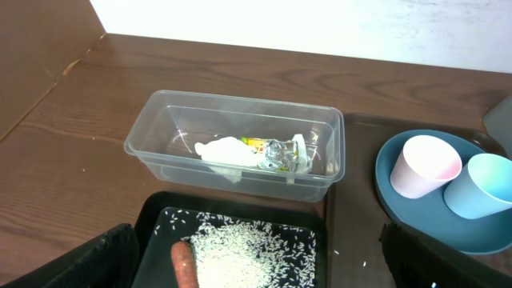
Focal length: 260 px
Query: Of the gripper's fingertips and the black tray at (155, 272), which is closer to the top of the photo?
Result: The gripper's fingertips
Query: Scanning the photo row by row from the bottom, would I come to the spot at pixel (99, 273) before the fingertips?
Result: Yes
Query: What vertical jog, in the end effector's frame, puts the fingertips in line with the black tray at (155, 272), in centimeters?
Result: Down by 24.9 cm
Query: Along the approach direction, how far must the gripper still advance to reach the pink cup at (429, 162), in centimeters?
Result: Around 25.9 cm
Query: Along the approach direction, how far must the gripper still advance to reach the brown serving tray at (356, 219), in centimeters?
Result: Around 23.8 cm
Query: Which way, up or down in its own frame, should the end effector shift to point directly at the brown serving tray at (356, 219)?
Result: Down
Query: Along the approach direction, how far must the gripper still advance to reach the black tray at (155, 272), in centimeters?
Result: Around 17.5 cm
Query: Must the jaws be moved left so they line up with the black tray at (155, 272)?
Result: Yes
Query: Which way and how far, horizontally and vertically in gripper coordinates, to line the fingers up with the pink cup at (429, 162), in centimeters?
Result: Right by 25.2 cm, then down by 11.9 cm
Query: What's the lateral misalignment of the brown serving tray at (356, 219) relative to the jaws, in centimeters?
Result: Right by 15.2 cm
